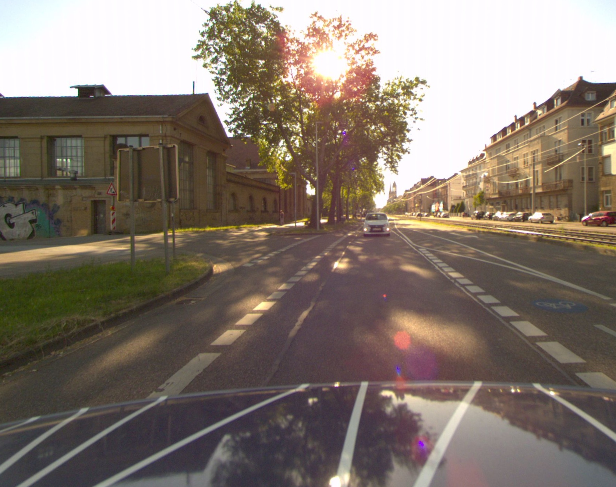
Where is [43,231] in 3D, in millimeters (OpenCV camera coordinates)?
(-14830, -825, 22354)

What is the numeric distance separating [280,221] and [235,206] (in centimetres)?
885

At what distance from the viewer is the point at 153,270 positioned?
30.7ft

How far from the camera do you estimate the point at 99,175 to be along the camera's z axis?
26.0 metres

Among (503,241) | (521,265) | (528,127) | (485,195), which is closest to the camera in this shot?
(521,265)

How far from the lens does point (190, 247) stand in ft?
49.9

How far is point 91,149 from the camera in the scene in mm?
25937

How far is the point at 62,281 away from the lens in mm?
8168

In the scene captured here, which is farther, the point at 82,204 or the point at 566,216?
the point at 566,216

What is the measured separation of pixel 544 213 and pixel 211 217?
38970 millimetres

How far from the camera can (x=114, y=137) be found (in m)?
26.0

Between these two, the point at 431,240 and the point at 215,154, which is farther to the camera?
the point at 215,154

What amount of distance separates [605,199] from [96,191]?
46808mm

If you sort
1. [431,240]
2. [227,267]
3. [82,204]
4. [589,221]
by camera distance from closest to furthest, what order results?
[227,267] → [431,240] → [82,204] → [589,221]

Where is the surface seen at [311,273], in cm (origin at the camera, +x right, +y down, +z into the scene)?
(20, 77, 912)

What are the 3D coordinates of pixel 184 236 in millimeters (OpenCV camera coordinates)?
(-6568, -475, 20118)

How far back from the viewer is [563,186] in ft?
129

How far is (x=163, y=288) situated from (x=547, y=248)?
12.3 meters

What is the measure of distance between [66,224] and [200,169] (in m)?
10.00

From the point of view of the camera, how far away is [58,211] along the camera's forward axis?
2211 centimetres

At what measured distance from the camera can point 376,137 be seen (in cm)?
3051

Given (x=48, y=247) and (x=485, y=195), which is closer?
(x=48, y=247)

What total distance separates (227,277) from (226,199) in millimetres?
26060
